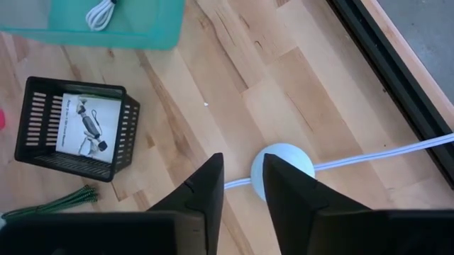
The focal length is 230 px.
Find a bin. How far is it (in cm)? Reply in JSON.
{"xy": [35, 152], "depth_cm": 31.2}
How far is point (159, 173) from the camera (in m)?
0.307
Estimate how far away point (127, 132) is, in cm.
29.0
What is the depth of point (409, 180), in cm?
23.6
